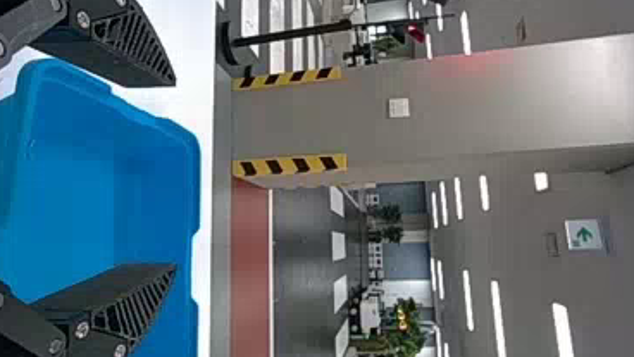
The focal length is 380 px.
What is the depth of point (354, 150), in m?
2.44
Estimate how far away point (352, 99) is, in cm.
251.9
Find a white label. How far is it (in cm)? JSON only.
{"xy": [584, 238], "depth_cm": 286.0}
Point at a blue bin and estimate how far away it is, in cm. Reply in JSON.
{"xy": [97, 187], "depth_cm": 40.3}
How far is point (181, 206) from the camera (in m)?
0.45
